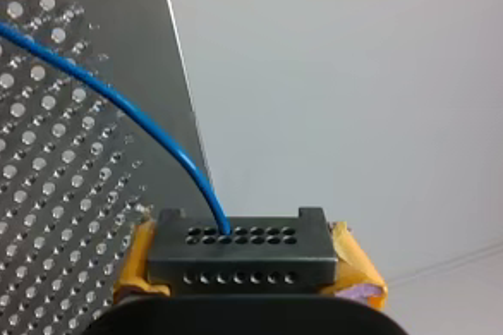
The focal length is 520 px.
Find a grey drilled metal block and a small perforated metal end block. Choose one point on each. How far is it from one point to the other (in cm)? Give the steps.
Grey drilled metal block: pixel (9, 177), depth ≈ 35.9 cm
Small perforated metal end block: pixel (273, 258), depth ≈ 11.0 cm
Gap across the image ≈ 16.4 cm
Depth gap = 35.9 − 11.0 = 24.9 cm
Straight-line distance = √(gap across the image² + depth gap²) = √(16.4² + 24.9²) = 29.8 cm
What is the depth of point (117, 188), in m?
0.381
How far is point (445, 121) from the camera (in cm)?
123.3
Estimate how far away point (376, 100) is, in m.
1.158
